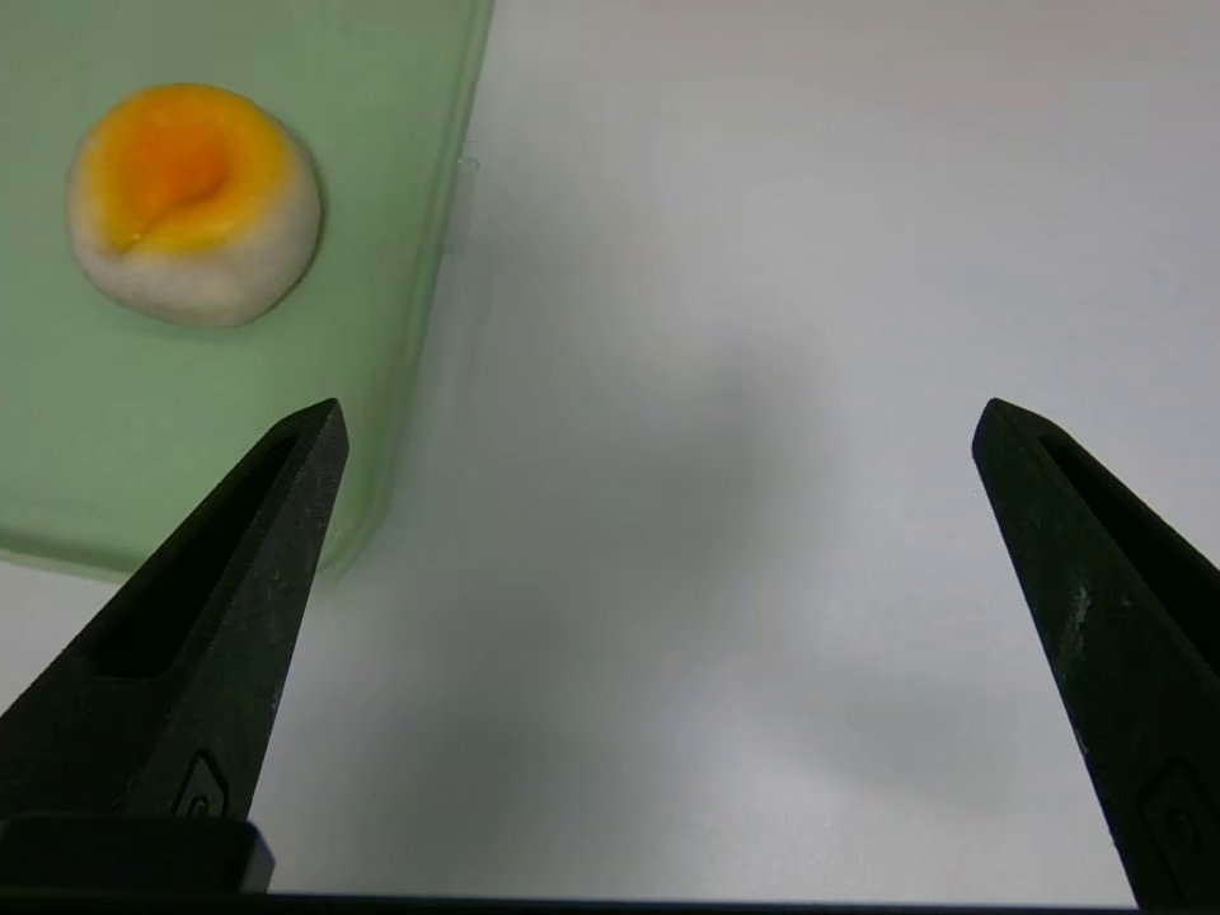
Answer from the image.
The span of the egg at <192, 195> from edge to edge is 6.5 cm.
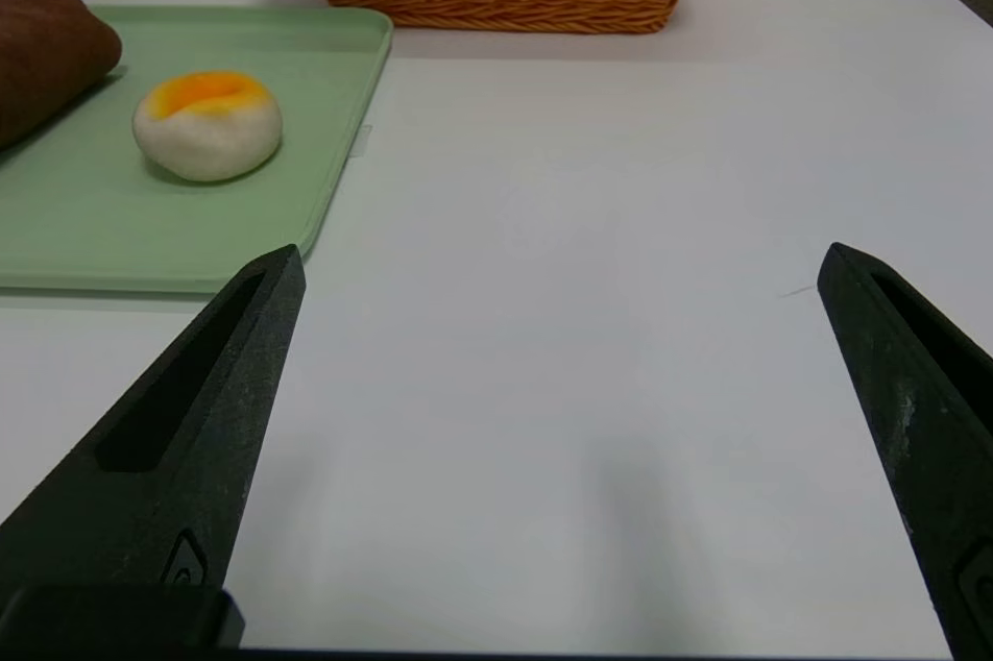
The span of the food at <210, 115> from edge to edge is 6.2 cm.
